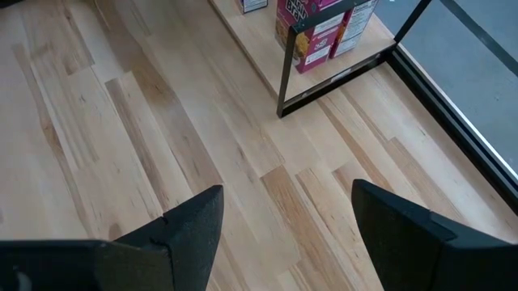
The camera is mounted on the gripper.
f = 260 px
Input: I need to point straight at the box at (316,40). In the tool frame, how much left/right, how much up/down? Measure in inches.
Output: 1.9 in right / 2.5 in up
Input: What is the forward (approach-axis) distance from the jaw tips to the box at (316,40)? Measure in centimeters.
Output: 22.7 cm
